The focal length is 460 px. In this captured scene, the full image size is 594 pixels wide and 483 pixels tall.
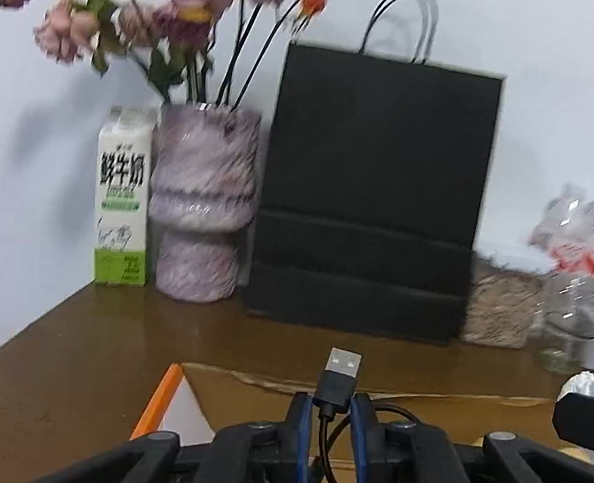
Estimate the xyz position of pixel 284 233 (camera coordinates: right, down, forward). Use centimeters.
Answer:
(-1.5, -1.0, 54.0)

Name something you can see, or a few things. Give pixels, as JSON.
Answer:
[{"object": "black USB cable", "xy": [339, 381]}]

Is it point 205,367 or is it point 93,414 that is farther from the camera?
point 93,414

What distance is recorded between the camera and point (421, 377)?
1.501 feet

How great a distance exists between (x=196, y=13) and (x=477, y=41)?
1.268 feet

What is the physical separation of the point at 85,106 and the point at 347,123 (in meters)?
0.426

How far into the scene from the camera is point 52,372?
37.1 cm

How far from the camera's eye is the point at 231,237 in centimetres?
57.2

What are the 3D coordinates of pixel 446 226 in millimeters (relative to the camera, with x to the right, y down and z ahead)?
(172, -19, 511)

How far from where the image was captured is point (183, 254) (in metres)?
0.561

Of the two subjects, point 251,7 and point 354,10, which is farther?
point 354,10

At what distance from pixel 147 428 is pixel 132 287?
0.406 m

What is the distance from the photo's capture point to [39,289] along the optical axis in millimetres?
735

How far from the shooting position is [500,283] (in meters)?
0.522

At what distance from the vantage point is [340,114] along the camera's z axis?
510 mm

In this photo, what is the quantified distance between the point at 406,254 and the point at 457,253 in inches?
2.42

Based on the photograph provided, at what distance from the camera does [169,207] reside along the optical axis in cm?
53.8

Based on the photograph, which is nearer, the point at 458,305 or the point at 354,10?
the point at 458,305
